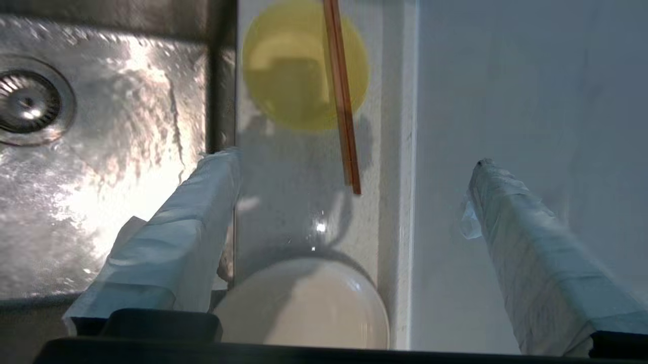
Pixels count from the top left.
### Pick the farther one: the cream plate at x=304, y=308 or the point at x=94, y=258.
point at x=94, y=258

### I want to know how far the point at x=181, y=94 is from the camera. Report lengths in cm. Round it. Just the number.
50

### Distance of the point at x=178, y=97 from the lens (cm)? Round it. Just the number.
50

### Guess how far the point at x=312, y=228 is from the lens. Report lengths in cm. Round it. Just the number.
35

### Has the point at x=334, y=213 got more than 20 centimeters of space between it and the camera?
yep

